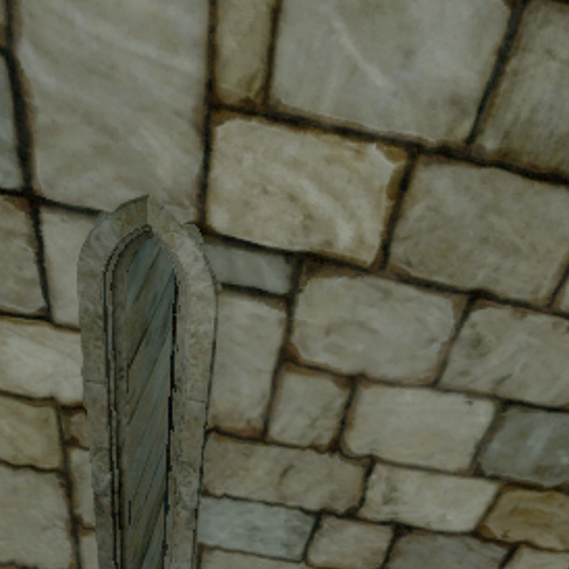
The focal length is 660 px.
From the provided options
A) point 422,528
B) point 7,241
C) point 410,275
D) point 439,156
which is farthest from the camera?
point 422,528

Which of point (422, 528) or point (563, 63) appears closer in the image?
point (563, 63)

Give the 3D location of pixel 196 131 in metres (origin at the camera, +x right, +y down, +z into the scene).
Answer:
(-0.18, -0.33, 1.57)

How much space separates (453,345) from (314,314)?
399 millimetres

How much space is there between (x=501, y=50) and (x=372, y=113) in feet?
0.95

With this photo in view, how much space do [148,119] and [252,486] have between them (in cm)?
130

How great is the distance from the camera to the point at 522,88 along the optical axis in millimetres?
1386

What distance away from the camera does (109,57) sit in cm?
150

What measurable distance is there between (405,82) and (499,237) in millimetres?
441

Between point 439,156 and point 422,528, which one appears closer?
point 439,156

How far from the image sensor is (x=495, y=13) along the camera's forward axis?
1.33 m

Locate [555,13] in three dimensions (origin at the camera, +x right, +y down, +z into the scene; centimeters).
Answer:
(53, -52, 130)

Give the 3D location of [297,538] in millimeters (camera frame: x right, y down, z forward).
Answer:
(59, 971, 2443)

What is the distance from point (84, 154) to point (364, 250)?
26.8 inches

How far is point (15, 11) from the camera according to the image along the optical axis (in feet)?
4.90

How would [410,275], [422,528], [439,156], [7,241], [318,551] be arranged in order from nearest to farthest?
1. [439,156]
2. [410,275]
3. [7,241]
4. [422,528]
5. [318,551]

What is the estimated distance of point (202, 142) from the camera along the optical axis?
62.4 inches

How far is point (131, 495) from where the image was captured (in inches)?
98.5

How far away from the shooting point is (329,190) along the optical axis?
160 cm

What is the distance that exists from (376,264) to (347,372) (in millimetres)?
379

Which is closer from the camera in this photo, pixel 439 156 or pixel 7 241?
pixel 439 156

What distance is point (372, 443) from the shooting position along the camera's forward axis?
210 cm

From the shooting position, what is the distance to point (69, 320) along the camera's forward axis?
6.36 ft
